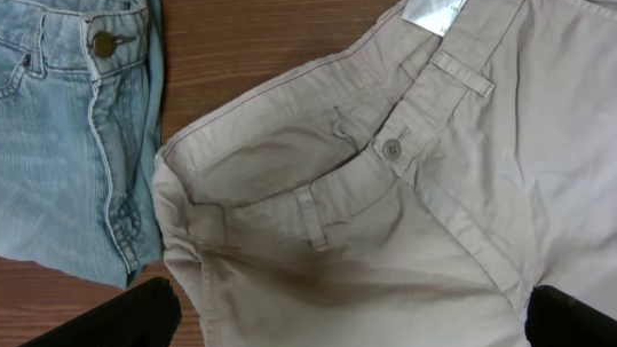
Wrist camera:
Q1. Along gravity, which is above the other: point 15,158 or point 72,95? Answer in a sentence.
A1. It's point 72,95.

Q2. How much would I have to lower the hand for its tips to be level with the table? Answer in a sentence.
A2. The drop is 23.0 cm.

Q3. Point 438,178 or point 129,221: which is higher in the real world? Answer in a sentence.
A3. Point 129,221 is higher.

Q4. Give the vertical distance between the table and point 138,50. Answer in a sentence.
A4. Its height is 4.8 cm.

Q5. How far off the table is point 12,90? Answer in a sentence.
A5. Its height is 6.0 cm.

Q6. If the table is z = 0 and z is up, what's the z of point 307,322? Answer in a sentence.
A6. Its height is 0.0 cm.

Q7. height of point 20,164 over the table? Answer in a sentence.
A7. It's 3.7 cm up.

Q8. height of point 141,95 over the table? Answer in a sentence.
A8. Its height is 4.1 cm.

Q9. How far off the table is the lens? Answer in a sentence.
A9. The camera is at 32.4 cm.

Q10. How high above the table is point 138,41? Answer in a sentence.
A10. It's 4.8 cm up.

